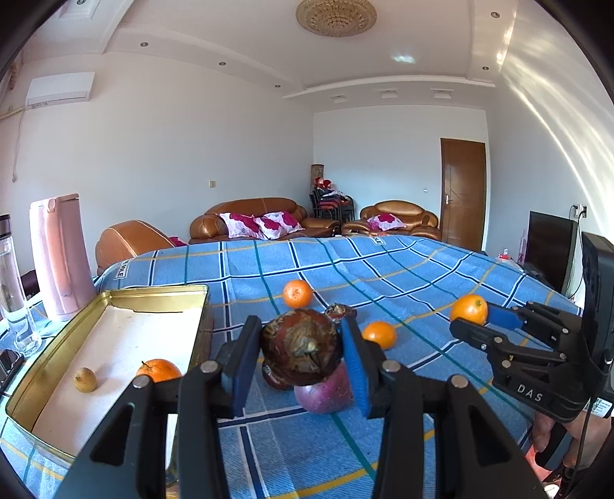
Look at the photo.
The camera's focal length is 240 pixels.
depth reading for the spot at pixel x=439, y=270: 0.46 meters
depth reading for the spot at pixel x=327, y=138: 4.33 meters
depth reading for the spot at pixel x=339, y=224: 3.80 meters
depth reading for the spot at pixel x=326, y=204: 4.08 meters
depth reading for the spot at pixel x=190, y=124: 2.30 meters
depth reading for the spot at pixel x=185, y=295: 0.32 meters
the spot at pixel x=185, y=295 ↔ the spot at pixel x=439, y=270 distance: 0.50 meters
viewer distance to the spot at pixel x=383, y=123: 3.69 meters
